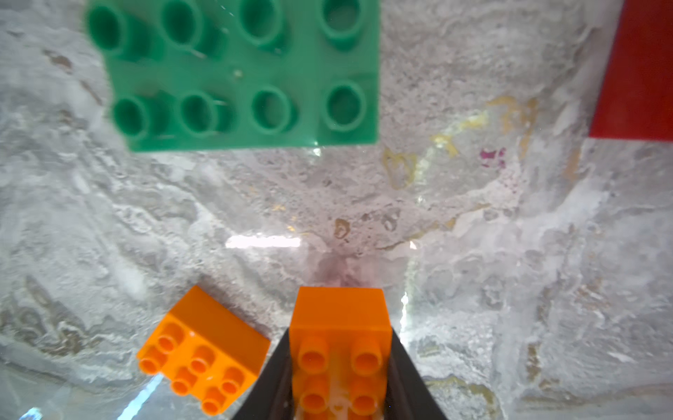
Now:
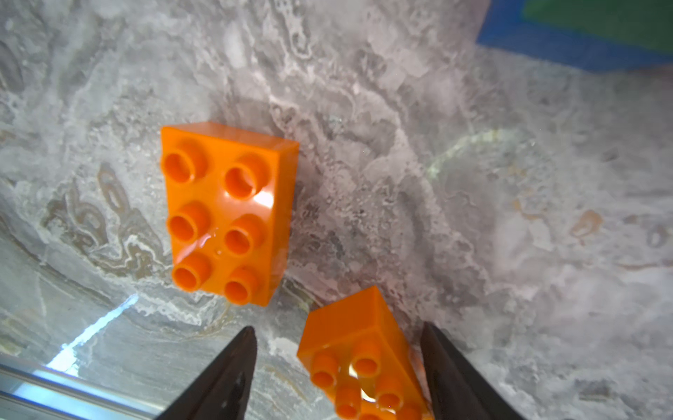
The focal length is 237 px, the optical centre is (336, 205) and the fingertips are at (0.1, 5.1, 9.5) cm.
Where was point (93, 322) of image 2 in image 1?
[54, 399]
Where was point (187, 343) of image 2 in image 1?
[127, 396]
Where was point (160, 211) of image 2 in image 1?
[73, 299]
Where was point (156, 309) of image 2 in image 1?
[96, 374]
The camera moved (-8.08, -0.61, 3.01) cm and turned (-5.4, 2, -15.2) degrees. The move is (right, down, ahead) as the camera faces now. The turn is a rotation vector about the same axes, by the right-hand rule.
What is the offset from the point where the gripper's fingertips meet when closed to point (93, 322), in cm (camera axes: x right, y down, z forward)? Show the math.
Same point in image 1: (54, 399)
Lens distortion: small
Corrected for the turn = (54, 399) rotated by (5.4, -2, 15.2) degrees = (11, 294)
Shift in x = 11 − 93 = -82 px
Pixels from centre = 11 − 336 = -325 px
Depth = (focal length × move right − pixels from centre × move ahead) / shift = (237 × (-8.08) − (-325) × 3.01) / (-82) = (-1914.96 − (-978.25)) / (-82) = -936.71 / (-82) = 11.4 cm
Right of the camera ≈ -11.8 cm
Down from the camera ≈ 5.3 cm
Offset = (right, down, depth) − fingertips = (-11.8, 5.3, 11.4) − (0.1, 5.1, 9.5) = (-11.9, 0.2, 1.9) cm
Would closing now pinch that exact spot? no
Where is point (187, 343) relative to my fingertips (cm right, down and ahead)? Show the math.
Same point in image 1: (127, 396)
Lens distortion: small
Corrected for the turn = (127, 396) rotated by (5.4, -2, 15.2) degrees = (85, 308)
Shift in x = 85 − 187 = -102 px
Pixels from centre = 85 − 336 = -251 px
Depth = (focal length × move right − pixels from centre × move ahead) / shift = (237 × (-8.08) − (-251) × 3.01) / (-102) = (-1914.96 − (-755.51)) / (-102) = -1159.45 / (-102) = 11.4 cm
Right of the camera ≈ -7.3 cm
Down from the camera ≈ 6.3 cm
Offset = (right, down, depth) − fingertips = (-7.3, 6.3, 11.4) − (0.1, 5.1, 9.5) = (-7.4, 1.2, 1.9) cm
Would closing now pinch that exact spot? no
